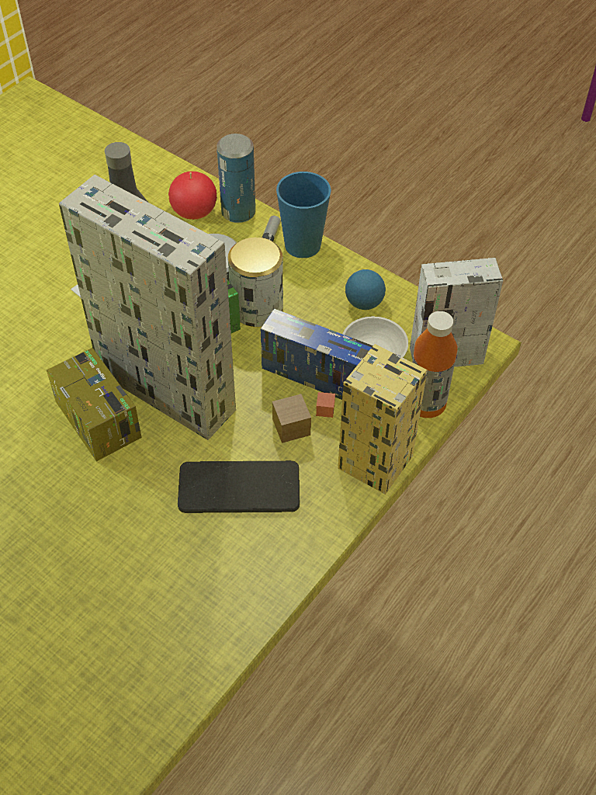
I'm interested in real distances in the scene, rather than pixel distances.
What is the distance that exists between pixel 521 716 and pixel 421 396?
106.5 centimetres

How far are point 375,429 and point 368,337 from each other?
0.877 ft

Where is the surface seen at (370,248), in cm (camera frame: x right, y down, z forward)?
(19.6, -40.4, 281.6)

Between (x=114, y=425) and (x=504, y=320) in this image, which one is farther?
(x=504, y=320)

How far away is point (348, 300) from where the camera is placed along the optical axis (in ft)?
4.836

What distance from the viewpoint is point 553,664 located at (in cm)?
210.6

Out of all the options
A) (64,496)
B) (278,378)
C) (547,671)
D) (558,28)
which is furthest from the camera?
(558,28)

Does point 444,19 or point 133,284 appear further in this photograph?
point 444,19

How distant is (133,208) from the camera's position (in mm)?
1165

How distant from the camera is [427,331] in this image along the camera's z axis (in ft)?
4.182

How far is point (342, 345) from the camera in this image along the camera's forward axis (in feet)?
4.398

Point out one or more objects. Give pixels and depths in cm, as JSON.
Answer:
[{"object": "box", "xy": [154, 303], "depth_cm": 119.3}, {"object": "block", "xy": [325, 404], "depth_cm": 135.9}]

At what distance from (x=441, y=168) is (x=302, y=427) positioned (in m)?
1.860

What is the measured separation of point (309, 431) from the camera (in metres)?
1.349

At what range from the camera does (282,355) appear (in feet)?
4.523

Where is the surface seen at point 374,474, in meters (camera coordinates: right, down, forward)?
(0.094, 0.095, 1.285)

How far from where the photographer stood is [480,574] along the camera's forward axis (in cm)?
222.8

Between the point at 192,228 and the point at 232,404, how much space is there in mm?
292
